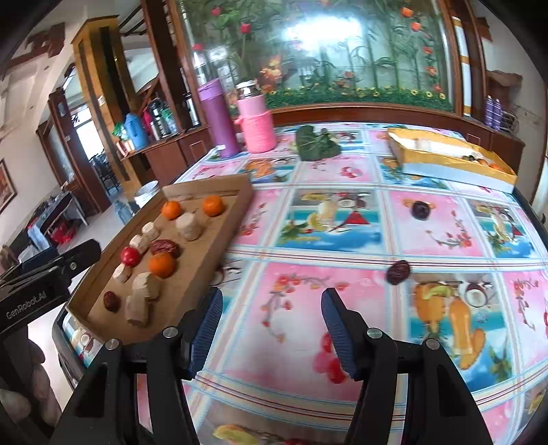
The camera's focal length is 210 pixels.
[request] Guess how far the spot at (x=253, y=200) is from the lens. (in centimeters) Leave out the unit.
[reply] 33
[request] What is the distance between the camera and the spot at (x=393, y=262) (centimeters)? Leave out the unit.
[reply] 19
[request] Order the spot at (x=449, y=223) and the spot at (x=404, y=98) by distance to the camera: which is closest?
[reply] spot at (x=449, y=223)
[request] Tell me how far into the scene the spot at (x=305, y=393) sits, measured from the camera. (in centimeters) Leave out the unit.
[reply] 12
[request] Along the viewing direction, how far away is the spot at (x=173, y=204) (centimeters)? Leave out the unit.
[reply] 33
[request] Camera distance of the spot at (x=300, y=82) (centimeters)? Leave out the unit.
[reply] 109
